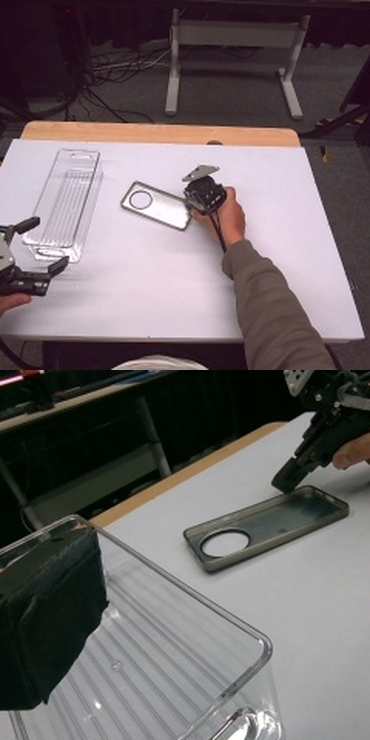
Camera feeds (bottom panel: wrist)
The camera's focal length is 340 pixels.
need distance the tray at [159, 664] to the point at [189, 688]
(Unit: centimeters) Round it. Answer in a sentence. They're about 3 centimeters apart.
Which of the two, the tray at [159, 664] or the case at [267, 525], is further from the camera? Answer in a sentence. The farther one is the case.
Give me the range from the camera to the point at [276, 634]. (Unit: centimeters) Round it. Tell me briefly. Somewhere near 24 centimeters.
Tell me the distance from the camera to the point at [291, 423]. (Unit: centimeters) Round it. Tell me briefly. 64 centimeters.
